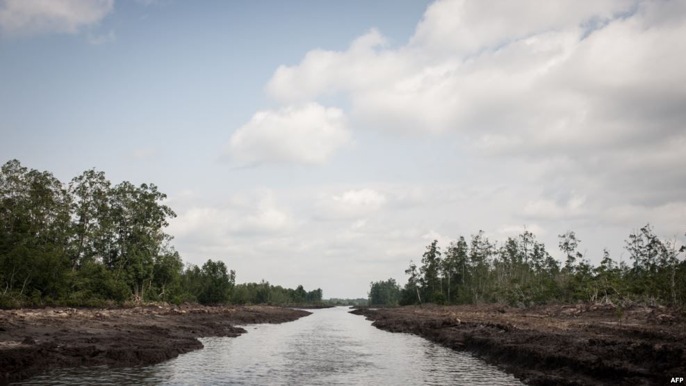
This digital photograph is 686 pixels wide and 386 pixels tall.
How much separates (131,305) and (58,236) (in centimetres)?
1497

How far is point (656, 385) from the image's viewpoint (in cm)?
1611

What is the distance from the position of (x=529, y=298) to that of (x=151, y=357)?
67.5 metres

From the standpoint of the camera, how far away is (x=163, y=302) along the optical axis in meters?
78.5

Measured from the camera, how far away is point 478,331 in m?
38.0

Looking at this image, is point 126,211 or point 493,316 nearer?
point 493,316

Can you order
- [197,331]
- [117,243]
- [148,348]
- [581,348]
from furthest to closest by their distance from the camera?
1. [117,243]
2. [197,331]
3. [148,348]
4. [581,348]

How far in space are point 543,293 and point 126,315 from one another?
206 feet

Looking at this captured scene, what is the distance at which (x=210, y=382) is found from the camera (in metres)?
20.2

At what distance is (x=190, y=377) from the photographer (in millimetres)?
21234

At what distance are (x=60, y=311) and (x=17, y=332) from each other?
19.2 meters

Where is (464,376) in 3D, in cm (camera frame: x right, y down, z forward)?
(653, 986, 2317)

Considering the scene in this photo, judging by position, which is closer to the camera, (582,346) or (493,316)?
(582,346)

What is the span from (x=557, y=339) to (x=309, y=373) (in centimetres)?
1518

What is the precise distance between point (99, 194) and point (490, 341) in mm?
67942

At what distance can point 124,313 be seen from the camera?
51.0 metres

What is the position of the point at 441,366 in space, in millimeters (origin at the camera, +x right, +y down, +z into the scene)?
(6035, 10658, 26562)

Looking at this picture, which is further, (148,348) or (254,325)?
(254,325)

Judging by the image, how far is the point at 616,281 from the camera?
57844 millimetres

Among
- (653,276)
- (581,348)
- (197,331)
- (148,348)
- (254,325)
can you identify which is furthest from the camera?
(254,325)

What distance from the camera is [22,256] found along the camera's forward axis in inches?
2082

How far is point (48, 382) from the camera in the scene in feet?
59.9

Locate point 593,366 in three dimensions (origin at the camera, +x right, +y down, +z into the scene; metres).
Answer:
(11.20, 7.75, 19.31)
